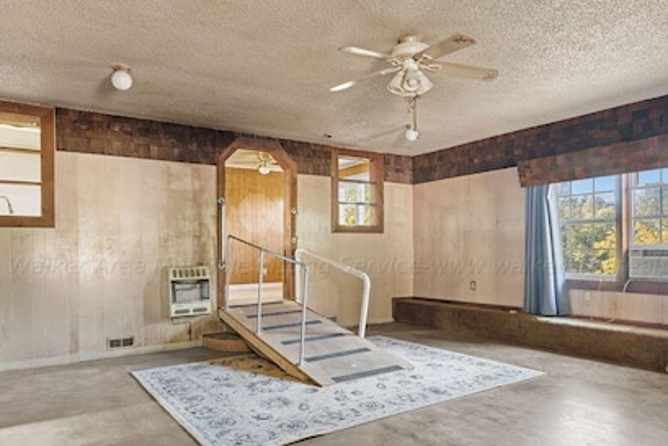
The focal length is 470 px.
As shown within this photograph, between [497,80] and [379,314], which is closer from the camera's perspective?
[497,80]

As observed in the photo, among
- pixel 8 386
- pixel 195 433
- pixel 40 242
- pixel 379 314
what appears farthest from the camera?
pixel 379 314

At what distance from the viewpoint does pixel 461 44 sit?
331 centimetres

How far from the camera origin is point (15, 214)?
18.5 feet

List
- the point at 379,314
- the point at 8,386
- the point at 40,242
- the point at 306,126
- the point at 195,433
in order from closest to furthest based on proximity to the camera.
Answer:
the point at 195,433
the point at 8,386
the point at 40,242
the point at 306,126
the point at 379,314

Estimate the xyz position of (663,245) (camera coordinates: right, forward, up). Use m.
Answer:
(3.58, 5.07, -0.26)

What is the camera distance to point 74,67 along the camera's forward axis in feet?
14.2

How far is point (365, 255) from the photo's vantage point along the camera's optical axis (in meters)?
7.69

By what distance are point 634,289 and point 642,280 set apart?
137 mm

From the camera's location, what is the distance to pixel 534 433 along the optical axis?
9.95 ft

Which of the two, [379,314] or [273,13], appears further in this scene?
[379,314]

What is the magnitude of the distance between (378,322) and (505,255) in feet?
7.68

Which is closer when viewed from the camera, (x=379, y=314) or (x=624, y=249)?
(x=624, y=249)

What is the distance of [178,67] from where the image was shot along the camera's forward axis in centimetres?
432

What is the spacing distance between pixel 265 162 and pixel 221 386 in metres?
5.35

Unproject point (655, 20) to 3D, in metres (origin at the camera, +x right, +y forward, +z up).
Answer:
(2.27, 3.45, 1.41)

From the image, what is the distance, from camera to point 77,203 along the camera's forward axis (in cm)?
546

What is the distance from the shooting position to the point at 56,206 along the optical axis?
5.35 m

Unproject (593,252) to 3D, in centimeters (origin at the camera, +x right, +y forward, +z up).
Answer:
(322, 580, -38)

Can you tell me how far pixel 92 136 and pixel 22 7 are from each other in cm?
247

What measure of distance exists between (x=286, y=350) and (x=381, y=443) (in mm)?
1954

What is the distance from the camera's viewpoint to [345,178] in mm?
7728

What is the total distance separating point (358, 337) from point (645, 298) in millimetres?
3245
